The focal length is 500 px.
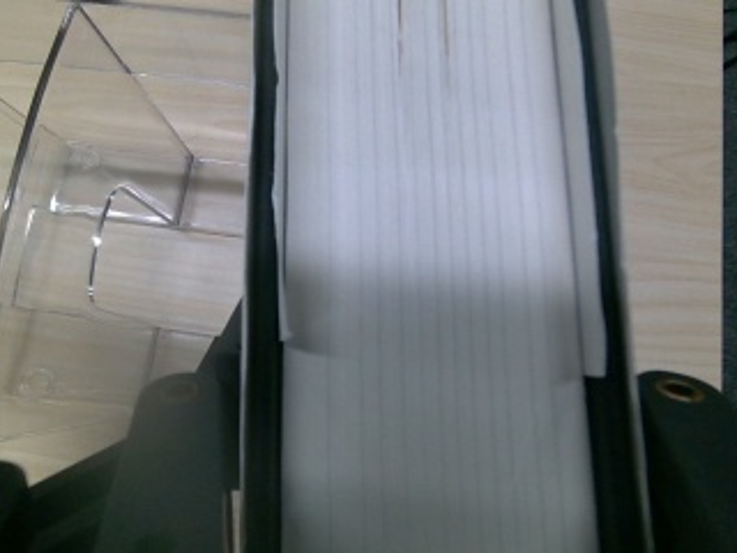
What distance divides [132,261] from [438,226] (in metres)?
0.242

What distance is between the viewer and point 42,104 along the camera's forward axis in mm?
152

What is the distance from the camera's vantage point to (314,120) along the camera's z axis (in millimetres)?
71

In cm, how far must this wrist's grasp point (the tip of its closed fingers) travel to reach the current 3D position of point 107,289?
21.2

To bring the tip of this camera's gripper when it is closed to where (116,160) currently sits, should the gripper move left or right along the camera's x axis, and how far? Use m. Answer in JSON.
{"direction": "left", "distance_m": 0.109}

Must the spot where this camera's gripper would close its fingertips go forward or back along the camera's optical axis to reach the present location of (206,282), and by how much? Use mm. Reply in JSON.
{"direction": "forward", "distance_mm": 155}

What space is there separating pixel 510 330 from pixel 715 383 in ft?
0.845

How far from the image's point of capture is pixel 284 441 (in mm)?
67

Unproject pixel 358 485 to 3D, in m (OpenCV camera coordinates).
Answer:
(-0.001, 0.027, 0.066)

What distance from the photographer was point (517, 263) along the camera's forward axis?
0.226ft

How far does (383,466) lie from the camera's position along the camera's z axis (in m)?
0.066

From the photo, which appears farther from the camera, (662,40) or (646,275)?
(662,40)

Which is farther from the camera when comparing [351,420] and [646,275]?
[646,275]

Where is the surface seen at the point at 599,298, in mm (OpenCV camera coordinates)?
(31, 3, 68)

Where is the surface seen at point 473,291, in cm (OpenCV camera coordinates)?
(1.4, 0.2, 6.9)

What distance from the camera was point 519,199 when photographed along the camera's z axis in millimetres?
70

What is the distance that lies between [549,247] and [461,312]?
1.5 centimetres

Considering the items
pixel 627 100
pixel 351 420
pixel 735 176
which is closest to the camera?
pixel 351 420

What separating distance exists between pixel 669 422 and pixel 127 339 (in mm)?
257

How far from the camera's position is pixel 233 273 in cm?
26.9

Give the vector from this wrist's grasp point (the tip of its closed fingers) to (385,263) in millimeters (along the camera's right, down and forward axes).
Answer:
(-3, -8, -44)

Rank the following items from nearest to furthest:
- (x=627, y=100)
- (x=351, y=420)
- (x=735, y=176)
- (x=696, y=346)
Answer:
1. (x=351, y=420)
2. (x=696, y=346)
3. (x=627, y=100)
4. (x=735, y=176)

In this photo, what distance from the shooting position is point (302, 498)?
2.58 inches

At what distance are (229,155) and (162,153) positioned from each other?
0.047m

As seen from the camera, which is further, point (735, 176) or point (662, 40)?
point (735, 176)

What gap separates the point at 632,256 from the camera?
274 millimetres
